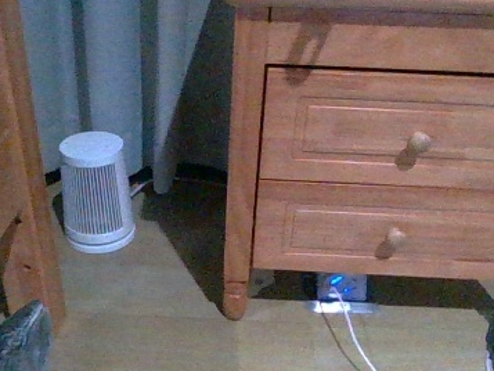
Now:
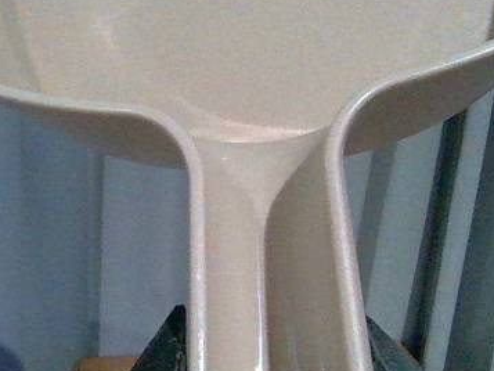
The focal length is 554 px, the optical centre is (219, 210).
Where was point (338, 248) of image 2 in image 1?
moved
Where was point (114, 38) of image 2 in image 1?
out of view
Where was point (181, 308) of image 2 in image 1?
on the gripper
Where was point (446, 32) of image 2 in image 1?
out of view
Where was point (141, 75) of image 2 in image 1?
out of view
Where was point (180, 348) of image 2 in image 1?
on the gripper
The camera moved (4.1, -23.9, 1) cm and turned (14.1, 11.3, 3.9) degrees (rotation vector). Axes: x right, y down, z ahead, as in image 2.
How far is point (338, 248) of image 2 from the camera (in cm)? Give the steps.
Match in image 1: it moved, so can't triangulate
Estimated depth ≈ 8.6 cm
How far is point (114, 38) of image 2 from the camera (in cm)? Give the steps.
Match in image 1: out of view, so can't triangulate
Estimated depth ≈ 18.7 cm
